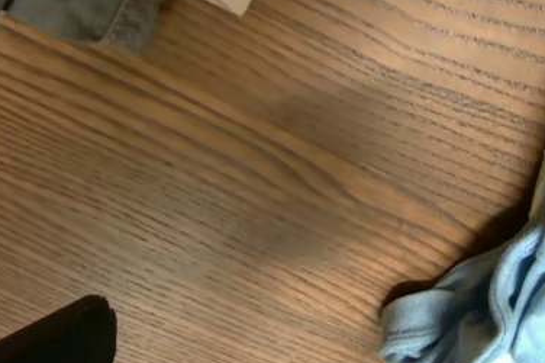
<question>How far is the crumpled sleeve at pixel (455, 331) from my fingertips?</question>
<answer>Distance is 12.6 cm.</answer>
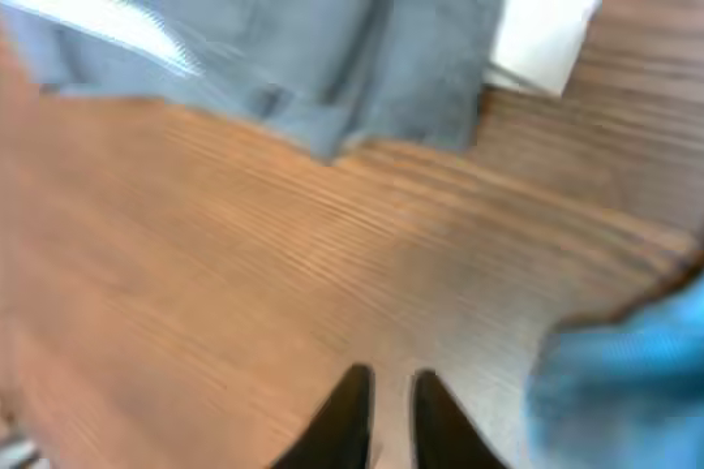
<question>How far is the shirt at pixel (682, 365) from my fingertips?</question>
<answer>Distance is 10.8 cm.</answer>
